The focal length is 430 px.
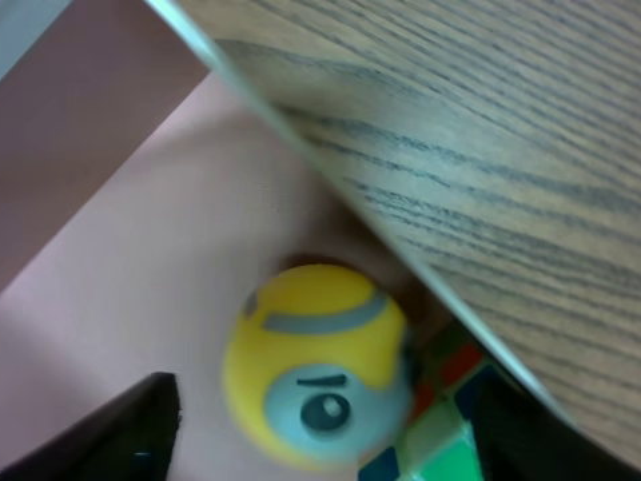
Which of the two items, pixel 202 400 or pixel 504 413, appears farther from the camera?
pixel 202 400

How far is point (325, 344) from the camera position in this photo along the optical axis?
11.5 cm

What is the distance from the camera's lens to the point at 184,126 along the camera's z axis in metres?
0.161

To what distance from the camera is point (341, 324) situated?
0.383 feet

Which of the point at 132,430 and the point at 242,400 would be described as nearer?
the point at 132,430

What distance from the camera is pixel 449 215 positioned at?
0.536ft

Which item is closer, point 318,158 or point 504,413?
point 504,413

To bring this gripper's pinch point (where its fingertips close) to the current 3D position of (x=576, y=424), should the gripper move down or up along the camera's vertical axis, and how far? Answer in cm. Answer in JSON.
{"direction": "down", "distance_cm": 3.9}

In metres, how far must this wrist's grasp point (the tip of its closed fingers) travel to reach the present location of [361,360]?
0.023

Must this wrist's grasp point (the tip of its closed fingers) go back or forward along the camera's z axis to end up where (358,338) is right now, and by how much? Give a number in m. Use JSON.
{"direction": "forward", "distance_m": 0.021}

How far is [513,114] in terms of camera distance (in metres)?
0.158

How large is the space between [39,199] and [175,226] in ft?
0.167

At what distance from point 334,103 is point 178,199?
6.9 centimetres

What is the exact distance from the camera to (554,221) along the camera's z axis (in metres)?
0.163

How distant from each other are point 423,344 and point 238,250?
8.0 centimetres

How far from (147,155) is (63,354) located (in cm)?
8.9

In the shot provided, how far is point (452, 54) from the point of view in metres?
0.155

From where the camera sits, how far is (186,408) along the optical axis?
0.177 metres

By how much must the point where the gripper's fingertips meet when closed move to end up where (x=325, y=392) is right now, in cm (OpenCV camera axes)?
(0.2, 0.5, 1.9)

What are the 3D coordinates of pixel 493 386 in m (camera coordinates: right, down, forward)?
(0.033, 0.028, 0.084)

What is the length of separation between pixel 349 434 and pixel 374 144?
0.099 m

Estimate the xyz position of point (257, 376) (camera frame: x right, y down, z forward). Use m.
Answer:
(-0.017, 0.037, 0.119)

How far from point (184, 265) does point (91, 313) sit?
44 mm

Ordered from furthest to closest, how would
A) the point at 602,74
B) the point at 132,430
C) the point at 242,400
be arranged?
1. the point at 602,74
2. the point at 242,400
3. the point at 132,430

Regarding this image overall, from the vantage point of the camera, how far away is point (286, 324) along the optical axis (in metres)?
0.119

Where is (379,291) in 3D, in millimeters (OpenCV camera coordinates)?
(18, 15, 129)

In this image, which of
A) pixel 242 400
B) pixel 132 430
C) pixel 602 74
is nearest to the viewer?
pixel 132 430
